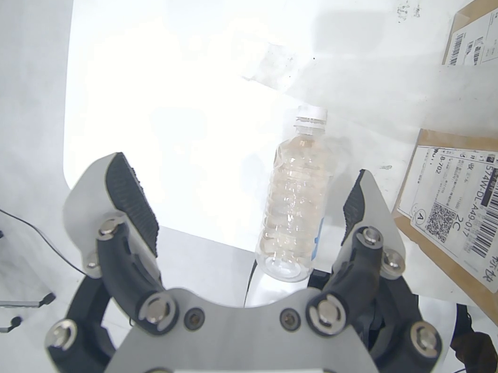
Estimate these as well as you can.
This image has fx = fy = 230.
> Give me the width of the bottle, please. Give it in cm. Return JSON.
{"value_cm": 6.0}
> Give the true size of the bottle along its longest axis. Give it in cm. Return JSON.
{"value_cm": 17.9}
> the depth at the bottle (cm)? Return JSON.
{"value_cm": 22.0}
